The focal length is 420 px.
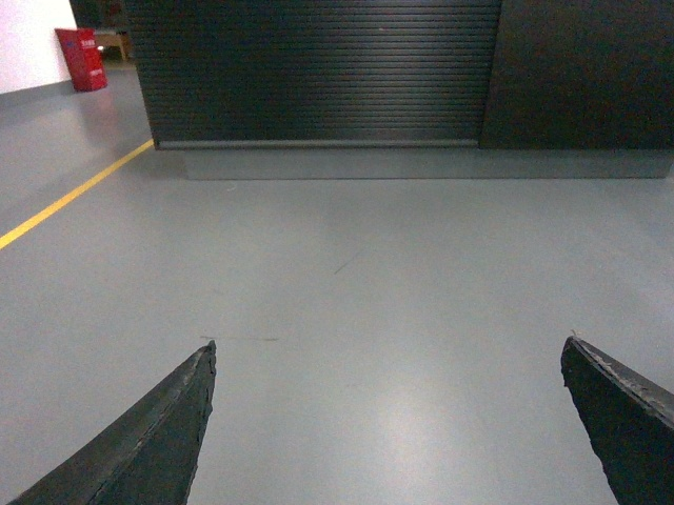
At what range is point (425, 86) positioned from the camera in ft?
5.060

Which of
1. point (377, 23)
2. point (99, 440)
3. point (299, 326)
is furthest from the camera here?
point (377, 23)

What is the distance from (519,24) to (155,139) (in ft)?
4.598

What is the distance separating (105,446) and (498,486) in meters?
0.744

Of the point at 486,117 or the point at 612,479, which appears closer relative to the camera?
the point at 612,479

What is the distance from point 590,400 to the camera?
0.086m

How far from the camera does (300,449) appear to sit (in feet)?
2.416

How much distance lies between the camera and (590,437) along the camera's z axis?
86 millimetres

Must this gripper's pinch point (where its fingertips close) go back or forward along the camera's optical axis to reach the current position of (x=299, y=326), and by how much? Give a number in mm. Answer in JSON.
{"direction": "forward", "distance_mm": 920}

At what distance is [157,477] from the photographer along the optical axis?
2.97 inches

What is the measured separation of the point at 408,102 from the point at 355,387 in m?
1.133

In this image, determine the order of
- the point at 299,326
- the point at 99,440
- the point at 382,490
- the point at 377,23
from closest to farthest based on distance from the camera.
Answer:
the point at 99,440, the point at 382,490, the point at 299,326, the point at 377,23

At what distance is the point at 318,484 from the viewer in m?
0.684

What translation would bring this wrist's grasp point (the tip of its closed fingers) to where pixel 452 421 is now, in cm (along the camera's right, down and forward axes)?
(19.1, 27.7, 68.8)

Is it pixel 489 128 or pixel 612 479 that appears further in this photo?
pixel 489 128

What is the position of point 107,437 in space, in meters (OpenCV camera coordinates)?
(-0.041, 0.031, 0.073)

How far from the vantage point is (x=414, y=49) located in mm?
1480

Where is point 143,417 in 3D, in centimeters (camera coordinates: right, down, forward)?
(-3.6, 2.8, 7.6)

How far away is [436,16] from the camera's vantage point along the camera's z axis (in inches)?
55.87

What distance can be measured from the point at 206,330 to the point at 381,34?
1152 millimetres

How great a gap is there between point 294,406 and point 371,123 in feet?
3.799

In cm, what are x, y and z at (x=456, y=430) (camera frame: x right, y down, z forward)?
(20.4, 31.1, 77.1)

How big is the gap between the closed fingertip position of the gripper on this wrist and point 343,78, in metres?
1.598

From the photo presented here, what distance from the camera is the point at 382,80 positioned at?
153.8 centimetres

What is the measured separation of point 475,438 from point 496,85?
125.5 centimetres

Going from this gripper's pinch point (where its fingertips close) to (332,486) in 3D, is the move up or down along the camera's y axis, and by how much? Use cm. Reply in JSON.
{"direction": "down", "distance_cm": 34.2}

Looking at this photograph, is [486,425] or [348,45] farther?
[348,45]
